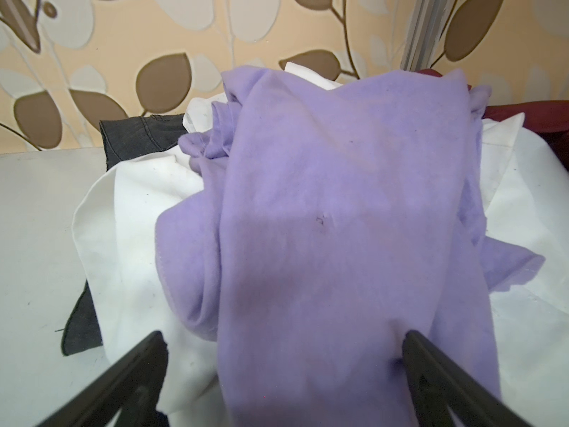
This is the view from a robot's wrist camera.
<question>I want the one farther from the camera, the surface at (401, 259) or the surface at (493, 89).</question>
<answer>It's the surface at (493, 89).</answer>
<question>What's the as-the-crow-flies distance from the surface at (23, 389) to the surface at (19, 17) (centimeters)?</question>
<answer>Straight line: 44.1 cm.</answer>
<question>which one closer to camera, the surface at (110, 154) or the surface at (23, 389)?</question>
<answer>That would be the surface at (23, 389).</answer>
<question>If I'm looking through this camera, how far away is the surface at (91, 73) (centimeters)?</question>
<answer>Approximately 37.3 cm.</answer>
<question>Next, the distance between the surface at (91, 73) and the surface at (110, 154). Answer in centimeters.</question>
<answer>Approximately 16.0 cm.</answer>
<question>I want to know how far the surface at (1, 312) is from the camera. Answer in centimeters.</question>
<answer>The camera is 20.1 cm from the surface at (1, 312).</answer>
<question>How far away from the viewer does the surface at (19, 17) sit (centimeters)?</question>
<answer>It's 32.3 cm away.</answer>
